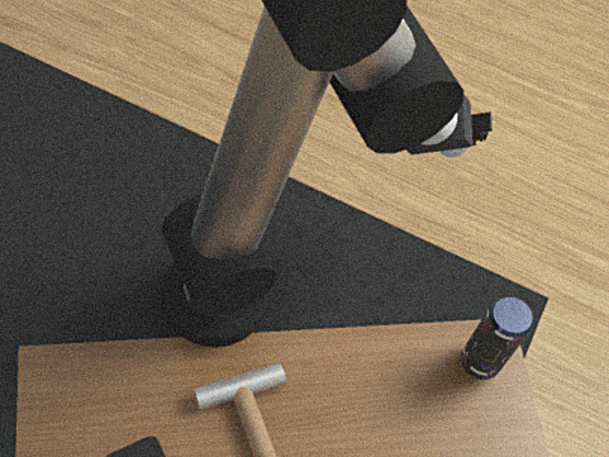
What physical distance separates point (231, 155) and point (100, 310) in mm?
366

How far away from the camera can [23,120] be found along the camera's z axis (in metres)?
1.330

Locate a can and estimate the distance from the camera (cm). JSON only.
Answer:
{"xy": [496, 337], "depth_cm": 110.5}

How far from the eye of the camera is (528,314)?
3.630ft

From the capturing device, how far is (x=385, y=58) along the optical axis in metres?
0.838

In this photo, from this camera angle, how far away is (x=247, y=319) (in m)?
1.169

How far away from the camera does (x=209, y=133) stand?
231.7 cm

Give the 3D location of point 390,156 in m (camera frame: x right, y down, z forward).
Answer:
(0.210, -0.176, 2.344)

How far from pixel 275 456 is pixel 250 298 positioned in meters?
0.186

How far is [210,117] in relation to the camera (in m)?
2.343

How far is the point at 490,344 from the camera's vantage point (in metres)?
1.124

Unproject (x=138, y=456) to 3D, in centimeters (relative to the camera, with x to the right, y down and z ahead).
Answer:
(-19.2, 26.5, 109.0)

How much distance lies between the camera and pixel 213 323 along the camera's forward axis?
116.1 cm
